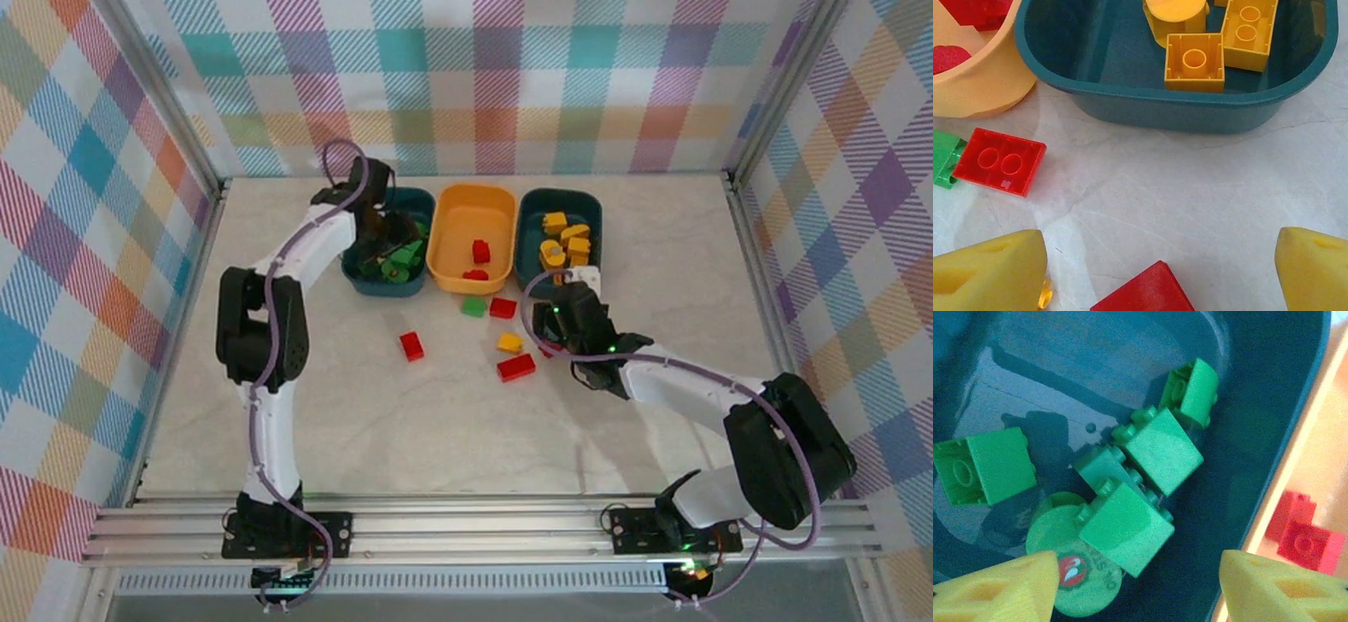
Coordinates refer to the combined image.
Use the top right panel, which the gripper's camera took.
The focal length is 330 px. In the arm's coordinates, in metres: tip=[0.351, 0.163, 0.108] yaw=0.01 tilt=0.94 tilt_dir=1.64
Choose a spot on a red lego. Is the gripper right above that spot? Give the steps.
Red lego: at (1146, 303)
Spot straight below the gripper: (1176, 268)
Error right in the image ≈ -0.012 m
Error up in the image ≈ -0.017 m
Image right, in the arm's axes = (cos(yaw), sin(yaw)) = (cos(0.01), sin(0.01)) = (1.000, 0.010)
Image up, in the arm's axes = (-sin(yaw), cos(yaw)) = (-0.010, 1.000)
Move = error right × image right + error up × image up = -0.012 × (1.000, 0.010) + (-0.017) × (-0.010, 1.000) = (-0.012, -0.017) m
New position = tip + move = (0.351, 0.163) + (-0.012, -0.017) = (0.339, 0.146) m
Distance to move = √((-0.012)² + (-0.017)²) = 0.021 m
Lined up (within 0.02 m)? 0.021 ≥ 0.02, so no
